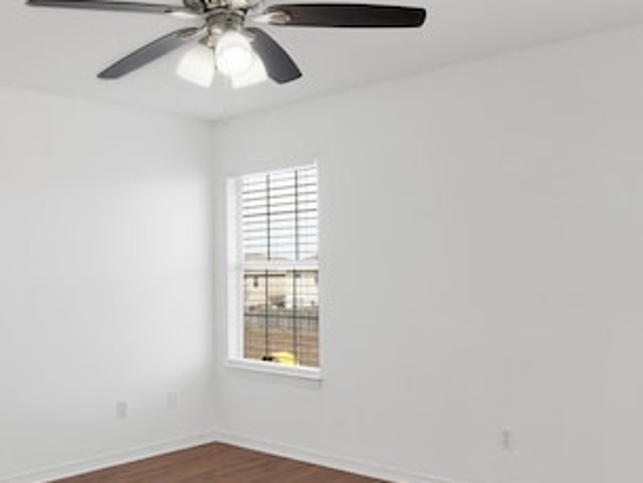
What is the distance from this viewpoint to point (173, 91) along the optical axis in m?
4.78

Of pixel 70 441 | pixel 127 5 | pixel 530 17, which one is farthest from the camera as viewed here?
pixel 70 441

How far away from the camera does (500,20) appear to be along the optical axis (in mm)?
3661

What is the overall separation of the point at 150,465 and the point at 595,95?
3.71 m

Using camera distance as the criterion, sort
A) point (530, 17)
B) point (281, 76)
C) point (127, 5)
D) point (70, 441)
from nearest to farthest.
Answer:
1. point (127, 5)
2. point (281, 76)
3. point (530, 17)
4. point (70, 441)

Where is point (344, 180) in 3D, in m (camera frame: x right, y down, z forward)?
(0.15, -0.42, 4.97)

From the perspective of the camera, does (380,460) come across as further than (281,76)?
Yes

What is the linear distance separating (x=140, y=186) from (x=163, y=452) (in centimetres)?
204

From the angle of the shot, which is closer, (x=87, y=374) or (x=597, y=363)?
(x=597, y=363)

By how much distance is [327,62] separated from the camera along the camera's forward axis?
4251mm

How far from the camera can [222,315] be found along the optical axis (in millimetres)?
5718

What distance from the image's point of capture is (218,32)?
8.39 feet

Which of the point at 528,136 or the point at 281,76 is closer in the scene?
the point at 281,76

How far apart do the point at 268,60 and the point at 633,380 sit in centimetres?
252

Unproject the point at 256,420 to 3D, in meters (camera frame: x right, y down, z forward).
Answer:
(-0.52, 1.41, 5.45)

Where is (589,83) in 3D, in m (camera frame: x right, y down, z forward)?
(1.41, -0.84, 3.96)

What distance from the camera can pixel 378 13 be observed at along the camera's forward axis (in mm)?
2482

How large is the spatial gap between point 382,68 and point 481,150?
79cm

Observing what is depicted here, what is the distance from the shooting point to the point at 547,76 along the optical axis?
4102mm

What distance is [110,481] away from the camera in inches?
177

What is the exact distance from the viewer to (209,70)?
291 cm

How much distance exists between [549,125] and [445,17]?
944 millimetres

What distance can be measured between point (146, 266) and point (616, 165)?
324 centimetres
